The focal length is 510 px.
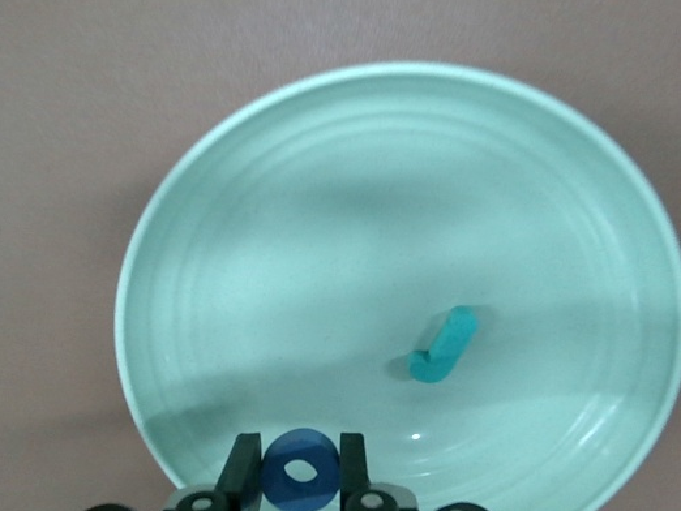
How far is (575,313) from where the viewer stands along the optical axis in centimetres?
18.7

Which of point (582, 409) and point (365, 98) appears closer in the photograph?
point (365, 98)

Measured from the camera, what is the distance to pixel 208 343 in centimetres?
19.3

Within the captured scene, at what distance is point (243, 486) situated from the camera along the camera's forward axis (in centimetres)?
12.7

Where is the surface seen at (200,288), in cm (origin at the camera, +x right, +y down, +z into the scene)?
(-5.2, 1.2, 18.7)

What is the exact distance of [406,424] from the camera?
0.204 metres

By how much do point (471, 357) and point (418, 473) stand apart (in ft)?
0.184

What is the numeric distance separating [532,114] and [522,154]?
0.056 feet

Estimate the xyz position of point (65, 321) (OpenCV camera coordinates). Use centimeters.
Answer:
(-11.1, 2.7, 20.1)

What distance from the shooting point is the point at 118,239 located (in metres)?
0.191

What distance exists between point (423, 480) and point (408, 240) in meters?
0.103

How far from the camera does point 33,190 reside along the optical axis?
0.612 feet

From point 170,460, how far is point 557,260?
0.529ft

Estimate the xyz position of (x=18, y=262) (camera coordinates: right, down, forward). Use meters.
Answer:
(-0.126, 0.003, 0.194)

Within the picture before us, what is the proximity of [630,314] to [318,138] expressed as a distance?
4.90 inches

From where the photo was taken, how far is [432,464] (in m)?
0.207

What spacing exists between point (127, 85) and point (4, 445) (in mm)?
168

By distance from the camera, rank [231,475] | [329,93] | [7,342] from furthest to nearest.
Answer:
[7,342] > [329,93] > [231,475]

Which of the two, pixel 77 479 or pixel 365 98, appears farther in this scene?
pixel 77 479

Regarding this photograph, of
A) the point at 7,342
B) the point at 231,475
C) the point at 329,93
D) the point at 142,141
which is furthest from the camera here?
the point at 7,342

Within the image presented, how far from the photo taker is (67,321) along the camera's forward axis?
20.1 centimetres

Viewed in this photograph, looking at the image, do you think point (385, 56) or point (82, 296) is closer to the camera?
point (385, 56)

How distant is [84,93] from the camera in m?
0.177
